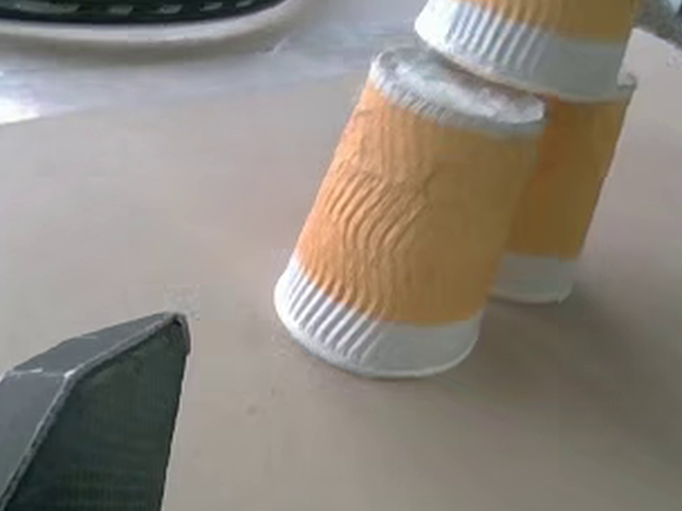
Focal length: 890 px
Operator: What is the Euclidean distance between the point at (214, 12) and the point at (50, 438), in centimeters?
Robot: Somewhere around 36.5 cm.
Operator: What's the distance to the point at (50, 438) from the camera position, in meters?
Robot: Roughly 0.070 m from the viewpoint.
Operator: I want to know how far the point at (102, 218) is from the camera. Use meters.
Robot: I'd say 0.284 m.
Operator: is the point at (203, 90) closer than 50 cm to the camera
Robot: yep
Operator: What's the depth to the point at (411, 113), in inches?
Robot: The point at (411, 113) sits about 9.1 in away.
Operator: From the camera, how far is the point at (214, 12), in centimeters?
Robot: 41.1 cm, roughly.
